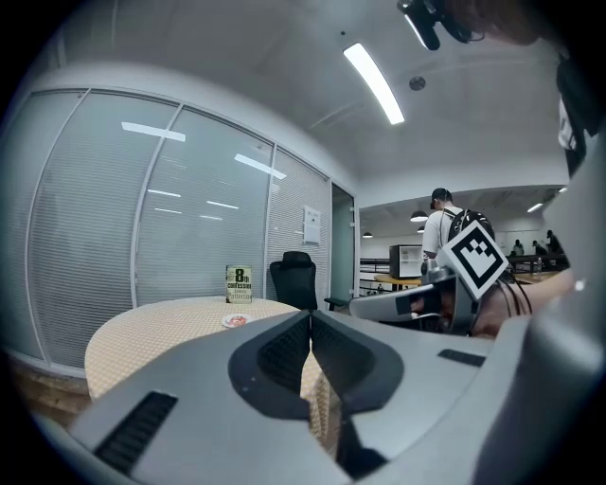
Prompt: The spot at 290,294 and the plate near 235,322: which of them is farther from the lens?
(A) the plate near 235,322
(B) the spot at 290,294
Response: (B)

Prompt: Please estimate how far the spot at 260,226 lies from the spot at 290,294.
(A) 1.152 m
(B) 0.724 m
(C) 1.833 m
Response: (B)

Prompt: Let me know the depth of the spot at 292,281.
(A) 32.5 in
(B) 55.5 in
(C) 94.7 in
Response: (B)

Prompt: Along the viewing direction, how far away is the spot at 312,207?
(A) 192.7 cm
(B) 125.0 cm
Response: (A)

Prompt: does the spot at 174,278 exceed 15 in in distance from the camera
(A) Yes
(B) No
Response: (A)

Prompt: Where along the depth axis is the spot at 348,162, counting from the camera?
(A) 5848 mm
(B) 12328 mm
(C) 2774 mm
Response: (C)

